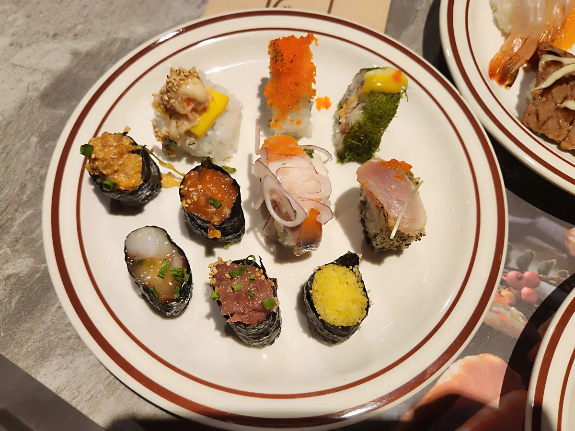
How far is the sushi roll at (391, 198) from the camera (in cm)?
22.8
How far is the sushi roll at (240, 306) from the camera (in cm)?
20.2
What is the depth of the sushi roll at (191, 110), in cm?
23.7
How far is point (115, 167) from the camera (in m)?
0.211
